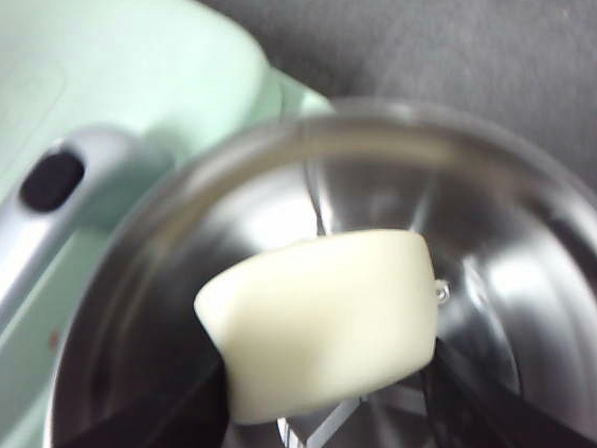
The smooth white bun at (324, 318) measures 3.5 cm across.
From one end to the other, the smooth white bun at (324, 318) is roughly 5.0 cm.
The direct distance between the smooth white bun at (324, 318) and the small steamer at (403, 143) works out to 5.3 cm.
